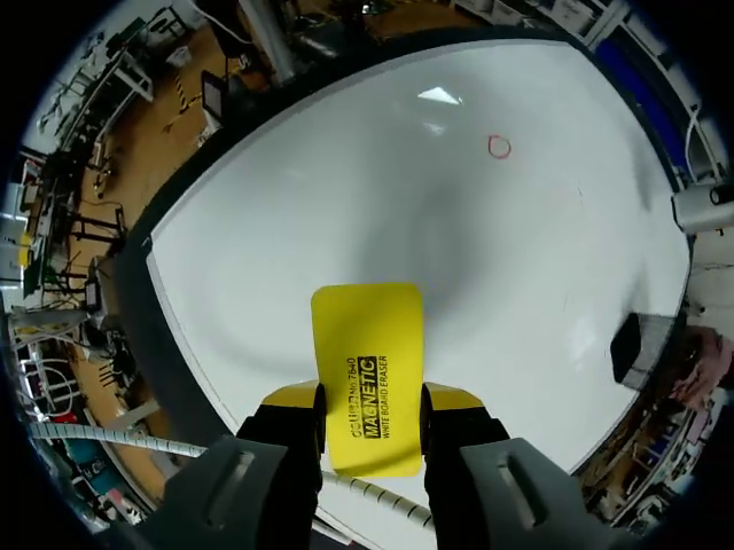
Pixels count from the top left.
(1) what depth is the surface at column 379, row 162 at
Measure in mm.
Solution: About 188mm.
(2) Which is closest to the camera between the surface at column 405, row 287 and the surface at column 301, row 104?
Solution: The surface at column 405, row 287.
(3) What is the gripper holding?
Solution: A yellow magnetic whiteboard eraser.
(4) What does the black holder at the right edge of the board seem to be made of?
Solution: It seems to be made of metal mesh.
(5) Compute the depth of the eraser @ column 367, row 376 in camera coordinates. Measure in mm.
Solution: About 93mm.
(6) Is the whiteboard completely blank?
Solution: No, it is mostly clean but has a small red circle drawn on it.
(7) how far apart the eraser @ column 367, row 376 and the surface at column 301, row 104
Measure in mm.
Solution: About 250mm.
